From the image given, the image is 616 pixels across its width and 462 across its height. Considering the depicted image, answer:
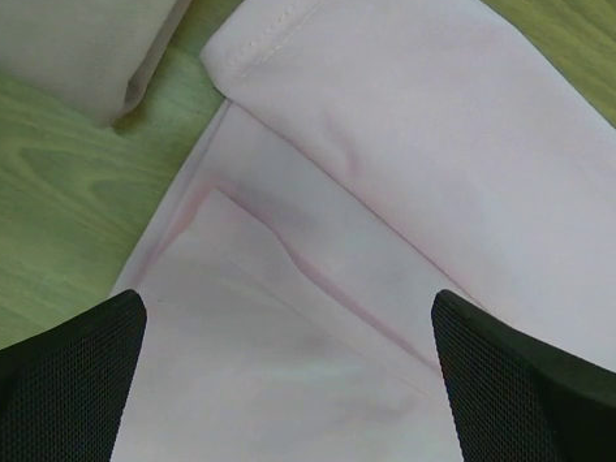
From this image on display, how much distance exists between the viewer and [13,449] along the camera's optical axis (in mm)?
84

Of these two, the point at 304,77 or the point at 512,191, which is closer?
the point at 304,77

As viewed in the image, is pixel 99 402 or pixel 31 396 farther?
pixel 99 402

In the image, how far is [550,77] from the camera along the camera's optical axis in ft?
0.703

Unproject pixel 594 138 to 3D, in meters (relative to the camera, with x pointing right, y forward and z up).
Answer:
(0.125, 0.222, 0.040)

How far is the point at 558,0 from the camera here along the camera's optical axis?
0.688 feet

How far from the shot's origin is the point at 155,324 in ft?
0.671

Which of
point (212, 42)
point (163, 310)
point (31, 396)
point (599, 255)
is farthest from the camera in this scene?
point (599, 255)

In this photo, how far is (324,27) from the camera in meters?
0.196

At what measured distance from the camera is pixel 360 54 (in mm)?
201

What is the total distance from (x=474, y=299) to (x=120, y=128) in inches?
6.44

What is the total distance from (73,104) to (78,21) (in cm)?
2.5

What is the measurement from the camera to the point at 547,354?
9.5 centimetres

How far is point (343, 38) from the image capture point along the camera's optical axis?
0.651 ft

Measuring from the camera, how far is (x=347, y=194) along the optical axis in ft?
0.684

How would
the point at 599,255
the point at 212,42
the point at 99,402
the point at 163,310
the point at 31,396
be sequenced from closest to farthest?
1. the point at 31,396
2. the point at 99,402
3. the point at 212,42
4. the point at 163,310
5. the point at 599,255

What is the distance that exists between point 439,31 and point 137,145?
12.7 cm

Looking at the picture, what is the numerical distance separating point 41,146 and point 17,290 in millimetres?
56

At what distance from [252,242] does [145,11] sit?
0.299ft

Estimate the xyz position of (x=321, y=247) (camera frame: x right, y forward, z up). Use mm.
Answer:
(5, 210, -7)

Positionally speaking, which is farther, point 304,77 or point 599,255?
point 599,255

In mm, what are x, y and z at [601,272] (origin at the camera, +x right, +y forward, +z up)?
(135, 234, -19)

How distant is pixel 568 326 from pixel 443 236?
0.078 meters
